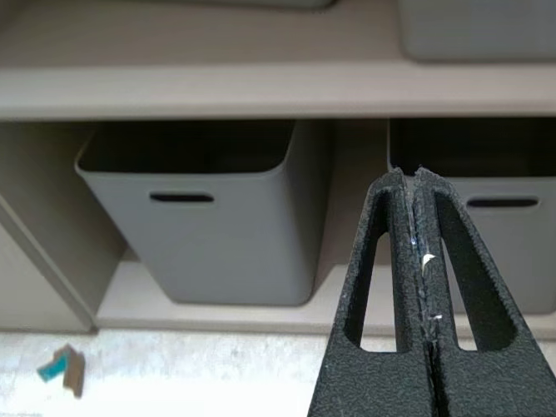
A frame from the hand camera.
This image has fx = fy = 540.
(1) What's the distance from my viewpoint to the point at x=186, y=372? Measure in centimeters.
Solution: around 84.7 cm
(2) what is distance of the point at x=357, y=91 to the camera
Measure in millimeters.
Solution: around 521 mm
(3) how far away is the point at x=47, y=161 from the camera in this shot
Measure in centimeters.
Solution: around 77.6 cm
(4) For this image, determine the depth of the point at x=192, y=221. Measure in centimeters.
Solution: around 70.5 cm
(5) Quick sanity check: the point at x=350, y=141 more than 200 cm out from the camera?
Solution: nope
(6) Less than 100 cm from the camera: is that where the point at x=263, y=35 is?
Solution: yep
